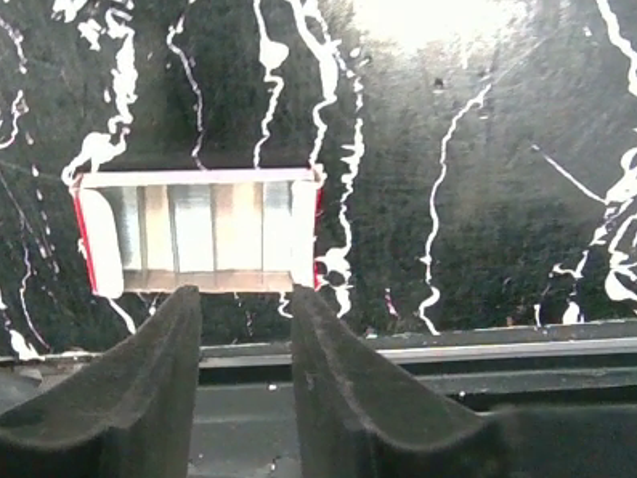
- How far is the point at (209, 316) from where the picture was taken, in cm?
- Somewhere near 21.2 centimetres.
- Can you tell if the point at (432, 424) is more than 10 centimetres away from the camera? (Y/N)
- N.
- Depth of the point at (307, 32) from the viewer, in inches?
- Around 6.4 inches.
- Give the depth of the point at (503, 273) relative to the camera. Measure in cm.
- Roughly 21.1 centimetres.
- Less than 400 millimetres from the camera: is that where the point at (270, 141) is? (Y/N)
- Y.
